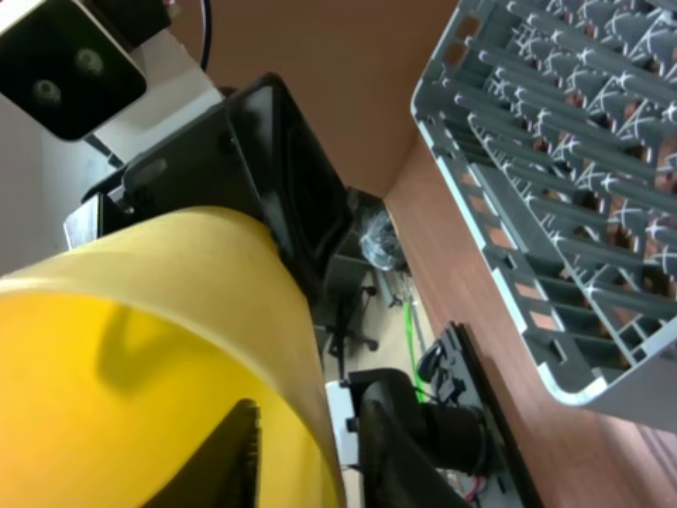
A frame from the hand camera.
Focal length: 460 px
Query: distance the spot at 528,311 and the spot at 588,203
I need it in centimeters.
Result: 15.0 centimeters
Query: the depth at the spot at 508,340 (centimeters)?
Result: 51.0 centimeters
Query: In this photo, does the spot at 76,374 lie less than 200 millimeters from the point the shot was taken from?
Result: yes
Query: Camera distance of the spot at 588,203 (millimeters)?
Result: 442 millimeters
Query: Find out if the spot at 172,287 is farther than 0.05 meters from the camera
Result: yes
